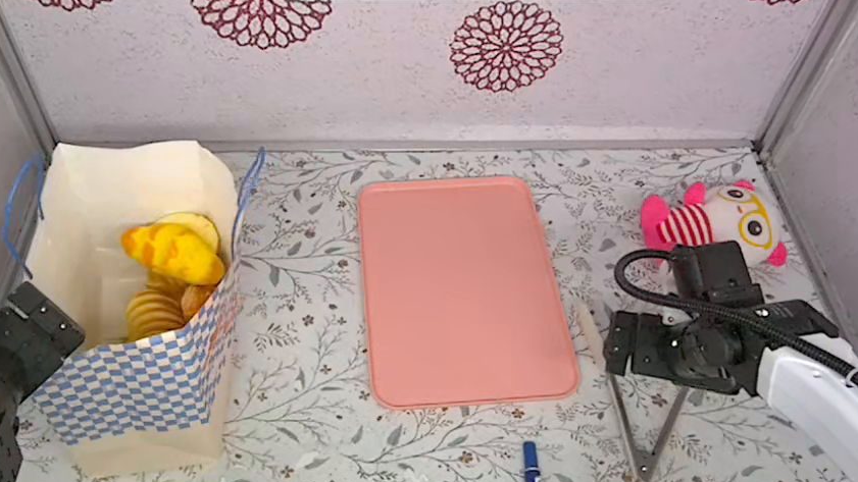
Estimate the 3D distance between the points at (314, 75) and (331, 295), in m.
0.348
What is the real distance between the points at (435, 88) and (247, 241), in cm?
38.1
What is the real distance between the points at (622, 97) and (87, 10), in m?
0.830
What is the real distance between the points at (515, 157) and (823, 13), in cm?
48.1
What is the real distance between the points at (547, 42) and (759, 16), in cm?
30.5
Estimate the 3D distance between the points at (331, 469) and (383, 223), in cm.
38.4
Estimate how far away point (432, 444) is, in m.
0.920
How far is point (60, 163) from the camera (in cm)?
84.4
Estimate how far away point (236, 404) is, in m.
0.951
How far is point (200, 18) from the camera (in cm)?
110.1
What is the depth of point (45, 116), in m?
1.219
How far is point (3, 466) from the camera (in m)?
0.456
